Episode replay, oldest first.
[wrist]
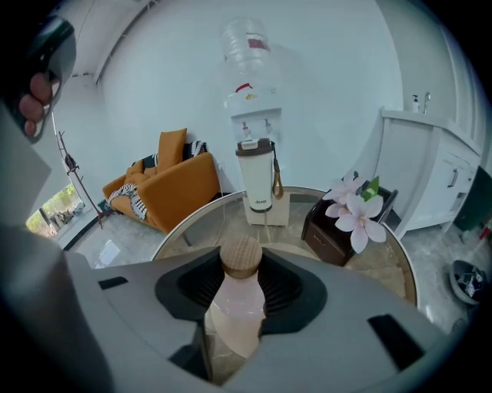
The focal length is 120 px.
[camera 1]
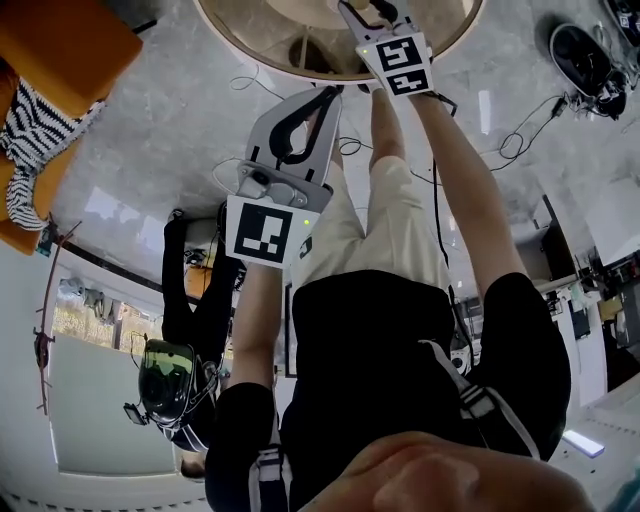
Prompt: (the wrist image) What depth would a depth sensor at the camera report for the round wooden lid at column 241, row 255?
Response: 9.0 cm

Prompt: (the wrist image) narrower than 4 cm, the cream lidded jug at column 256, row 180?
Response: No

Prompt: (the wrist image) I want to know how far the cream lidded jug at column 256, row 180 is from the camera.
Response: 26.6 cm

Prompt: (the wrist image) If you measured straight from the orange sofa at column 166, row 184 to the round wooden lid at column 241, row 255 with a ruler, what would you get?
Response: 71.6 cm

